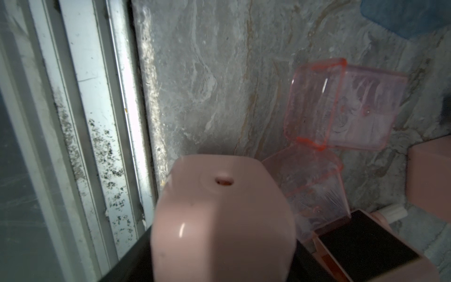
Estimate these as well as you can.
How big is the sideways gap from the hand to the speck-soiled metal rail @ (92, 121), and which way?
0.093m left, approximately.
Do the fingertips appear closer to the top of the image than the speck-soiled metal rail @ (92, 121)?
No.
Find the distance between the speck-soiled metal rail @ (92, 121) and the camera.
Around 0.115m.
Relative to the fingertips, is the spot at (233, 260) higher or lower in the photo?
The spot at (233, 260) is lower in the photo.
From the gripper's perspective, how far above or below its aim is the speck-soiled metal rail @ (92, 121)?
Target offset 0.046m up.
